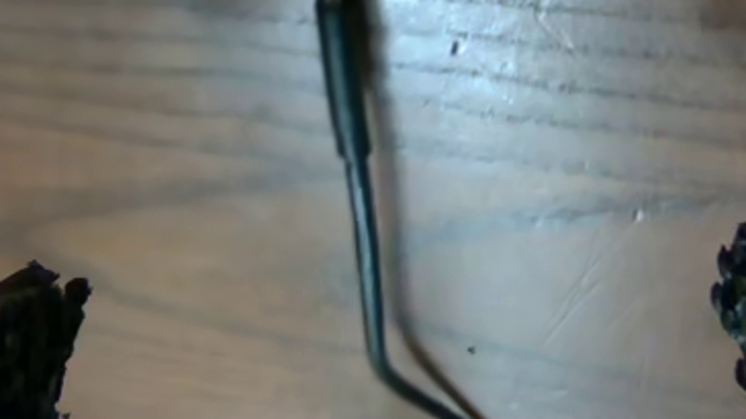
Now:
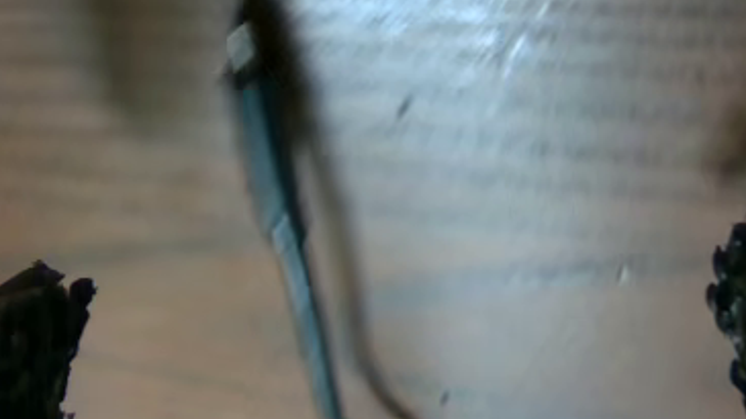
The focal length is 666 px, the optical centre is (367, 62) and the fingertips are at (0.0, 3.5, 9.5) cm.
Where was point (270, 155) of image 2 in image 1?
[341, 84]
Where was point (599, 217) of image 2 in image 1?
[618, 160]
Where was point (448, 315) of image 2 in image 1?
[480, 258]
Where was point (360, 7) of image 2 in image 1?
out of view
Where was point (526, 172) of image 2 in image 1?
[555, 113]
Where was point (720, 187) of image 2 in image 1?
[721, 127]
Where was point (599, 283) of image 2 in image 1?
[617, 223]
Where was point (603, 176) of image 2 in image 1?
[621, 118]
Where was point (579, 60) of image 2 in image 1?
[602, 6]
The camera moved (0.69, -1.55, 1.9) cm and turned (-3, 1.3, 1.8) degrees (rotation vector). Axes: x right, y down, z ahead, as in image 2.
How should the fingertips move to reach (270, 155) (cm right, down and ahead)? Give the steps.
Same point in image 1: (341, 84)
Lens distortion: small
Without the rotation = (341, 84) rotated by (3, -1.3, -1.8) degrees = (326, 50)
Disparity in y = 50 − 155 = -105 px
Pixels from centre = 50 − 62 = -12 px
Depth = (focal length × move down − pixels from centre × move ahead) / disparity = (666 × (-1.55) − (-12) × 1.9) / (-105) = (-1032.3 − (-22.8)) / (-105) = -1009.5 / (-105) = 9.6 cm
Right of the camera = (x − centre x) × depth / focal length = (270 − 367) × 9.6 / 666 = -1.4 cm
Down from the camera = (y − centre y) × depth / focal length = (155 − 62) × 9.6 / 666 = 1.3 cm
From the fingertips = (right, down, depth) − fingertips = (-1.4, 1.3, 9.6) − (0.0, 3.5, 9.5) = (-1.4, -2.2, 0.1) cm
Between the fingers? no
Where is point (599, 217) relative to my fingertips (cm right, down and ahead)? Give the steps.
Same point in image 1: (618, 160)
Lens distortion: small
Without the rotation = (618, 160) rotated by (3, -1.3, -1.8) degrees = (602, 116)
Disparity in y = 116 − 217 = -101 px
Pixels from centre = 116 − 62 = 54 px
Depth = (focal length × move down − pixels from centre × move ahead) / disparity = (666 × (-1.55) − 54 × 1.9) / (-101) = (-1032.3 − 102.6) / (-101) = -1134.9 / (-101) = 11.2 cm
Right of the camera = (x − centre x) × depth / focal length = (599 − 367) × 11.2 / 666 = 3.9 cm
Down from the camera = (y − centre y) × depth / focal length = (217 − 62) × 11.2 / 666 = 2.6 cm
From the fingertips = (right, down, depth) − fingertips = (3.9, 2.6, 11.2) − (0.0, 3.5, 9.5) = (3.9, -0.9, 1.7) cm
Between the fingers? no
